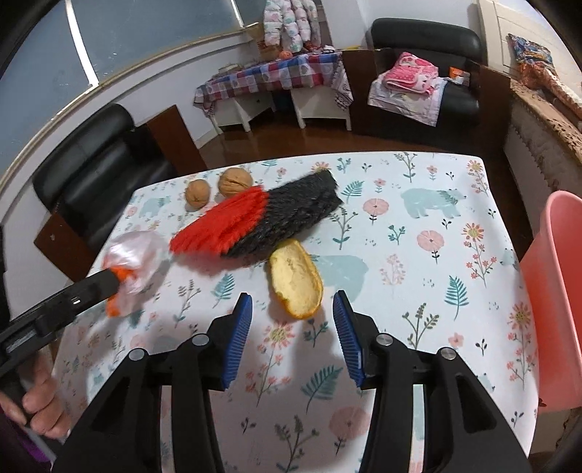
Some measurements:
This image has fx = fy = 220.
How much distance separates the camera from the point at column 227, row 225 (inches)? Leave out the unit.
5.9
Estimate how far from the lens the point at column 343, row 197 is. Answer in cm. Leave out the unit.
20.3
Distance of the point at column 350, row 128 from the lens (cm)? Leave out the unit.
125.9
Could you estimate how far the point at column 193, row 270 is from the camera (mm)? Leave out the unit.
191
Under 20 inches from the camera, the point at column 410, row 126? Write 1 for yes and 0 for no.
0
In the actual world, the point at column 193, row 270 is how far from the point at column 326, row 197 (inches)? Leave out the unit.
5.2
